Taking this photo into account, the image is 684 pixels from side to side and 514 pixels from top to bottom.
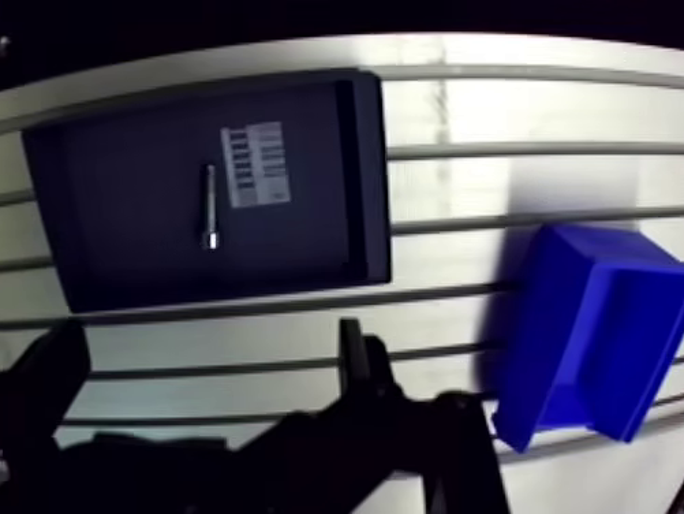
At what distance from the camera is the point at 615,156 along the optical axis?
1.071 ft

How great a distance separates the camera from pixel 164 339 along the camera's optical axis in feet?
1.173

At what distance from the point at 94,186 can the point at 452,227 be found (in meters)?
0.234

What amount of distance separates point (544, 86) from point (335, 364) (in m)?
0.243

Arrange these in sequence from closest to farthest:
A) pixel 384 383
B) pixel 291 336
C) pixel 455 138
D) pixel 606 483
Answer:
1. pixel 384 383
2. pixel 455 138
3. pixel 291 336
4. pixel 606 483

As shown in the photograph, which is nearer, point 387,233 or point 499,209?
point 387,233

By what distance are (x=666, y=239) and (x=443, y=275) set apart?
0.631 ft

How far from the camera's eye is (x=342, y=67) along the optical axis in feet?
0.956

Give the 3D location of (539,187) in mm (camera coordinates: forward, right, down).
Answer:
(332, 133, -46)

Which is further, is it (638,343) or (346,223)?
(638,343)

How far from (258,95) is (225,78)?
23 mm

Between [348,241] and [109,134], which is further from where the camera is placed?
[348,241]

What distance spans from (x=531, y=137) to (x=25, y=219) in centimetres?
34.3

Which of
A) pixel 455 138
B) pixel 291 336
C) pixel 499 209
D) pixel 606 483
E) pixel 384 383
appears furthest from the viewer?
pixel 606 483

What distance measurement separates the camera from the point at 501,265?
355mm

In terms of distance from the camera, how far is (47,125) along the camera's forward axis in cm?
25.9

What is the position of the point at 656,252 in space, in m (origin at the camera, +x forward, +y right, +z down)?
(0.311, 0.215, -0.005)

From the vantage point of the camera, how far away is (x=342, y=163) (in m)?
0.308

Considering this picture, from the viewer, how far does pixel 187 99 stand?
0.264 metres

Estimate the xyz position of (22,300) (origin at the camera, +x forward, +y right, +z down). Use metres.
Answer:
(0.335, -0.236, 0.031)

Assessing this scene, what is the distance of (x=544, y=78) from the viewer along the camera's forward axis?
0.998ft

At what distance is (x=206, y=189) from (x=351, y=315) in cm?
13.1

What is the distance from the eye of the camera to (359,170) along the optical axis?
0.292 metres
